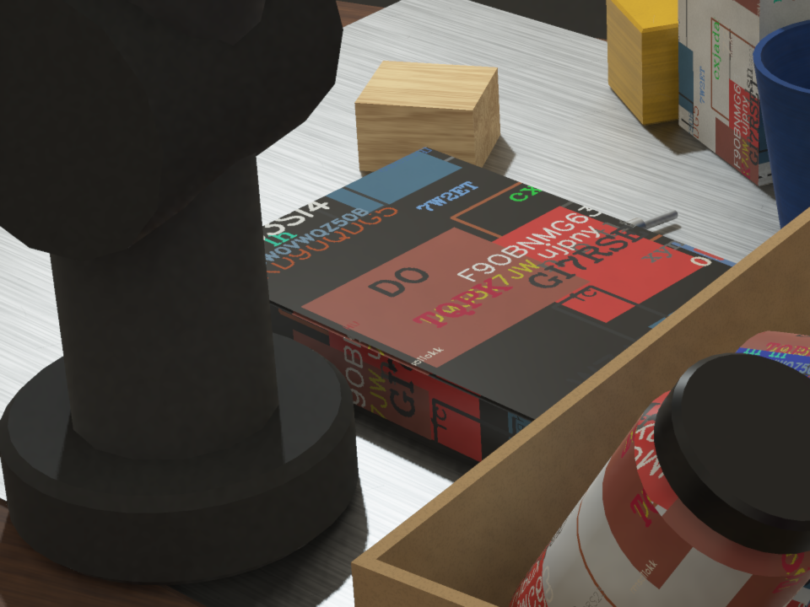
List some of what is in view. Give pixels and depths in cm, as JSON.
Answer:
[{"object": "book", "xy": [468, 294], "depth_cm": 99.3}]

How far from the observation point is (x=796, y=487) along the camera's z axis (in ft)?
2.331

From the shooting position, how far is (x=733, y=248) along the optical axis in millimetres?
1072

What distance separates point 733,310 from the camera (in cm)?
89.9

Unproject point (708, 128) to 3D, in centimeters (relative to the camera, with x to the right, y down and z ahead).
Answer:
(12.9, -7.4, 114.7)

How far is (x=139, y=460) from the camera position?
89.0 cm

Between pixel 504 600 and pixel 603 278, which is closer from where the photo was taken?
pixel 504 600

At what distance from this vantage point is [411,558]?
77.6 centimetres

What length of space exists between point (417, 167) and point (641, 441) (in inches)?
14.91

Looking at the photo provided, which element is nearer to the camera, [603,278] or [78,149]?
[78,149]

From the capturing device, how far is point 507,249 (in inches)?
40.24

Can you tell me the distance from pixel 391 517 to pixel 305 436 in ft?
0.144

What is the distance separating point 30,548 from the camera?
0.915 metres

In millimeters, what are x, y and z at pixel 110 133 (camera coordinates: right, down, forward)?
(-88, -51, 808)

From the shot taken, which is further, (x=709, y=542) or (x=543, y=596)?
(x=543, y=596)

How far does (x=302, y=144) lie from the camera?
46.41 inches

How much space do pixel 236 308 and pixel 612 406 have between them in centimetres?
12.7

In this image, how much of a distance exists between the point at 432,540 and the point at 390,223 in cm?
28.2
